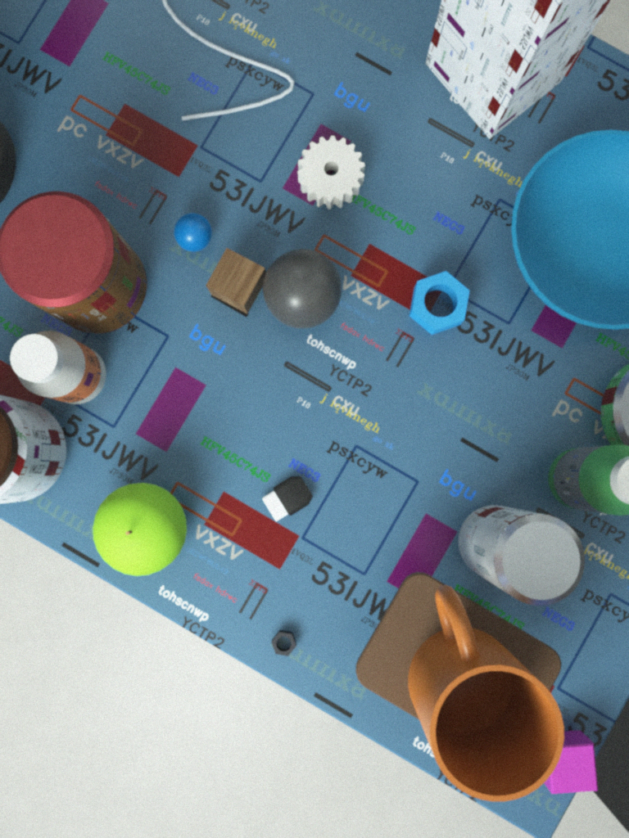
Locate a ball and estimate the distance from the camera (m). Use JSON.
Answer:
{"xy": [192, 232], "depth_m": 0.607}

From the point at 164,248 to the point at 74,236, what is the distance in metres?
0.118

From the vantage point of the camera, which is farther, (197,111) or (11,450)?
(197,111)

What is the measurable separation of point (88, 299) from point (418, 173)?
0.887 ft

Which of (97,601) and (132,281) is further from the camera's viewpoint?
(97,601)

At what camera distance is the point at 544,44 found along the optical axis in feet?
1.659

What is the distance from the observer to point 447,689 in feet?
1.434

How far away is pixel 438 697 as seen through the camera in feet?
1.438

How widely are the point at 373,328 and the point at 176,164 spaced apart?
0.195 metres

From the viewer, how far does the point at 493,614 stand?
54.6 centimetres

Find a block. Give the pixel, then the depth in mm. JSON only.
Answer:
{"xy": [237, 281], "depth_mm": 601}

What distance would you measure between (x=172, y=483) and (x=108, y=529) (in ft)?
0.237

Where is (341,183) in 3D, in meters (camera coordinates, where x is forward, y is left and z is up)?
(0.618, -0.020, 0.173)

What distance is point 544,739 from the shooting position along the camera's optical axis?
45.6 centimetres

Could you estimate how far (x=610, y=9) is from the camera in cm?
152.6

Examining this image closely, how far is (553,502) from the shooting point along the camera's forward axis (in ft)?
2.037

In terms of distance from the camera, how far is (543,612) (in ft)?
2.021

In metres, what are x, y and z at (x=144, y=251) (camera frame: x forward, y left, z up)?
(0.634, 0.128, 0.126)

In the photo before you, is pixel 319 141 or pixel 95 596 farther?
pixel 95 596
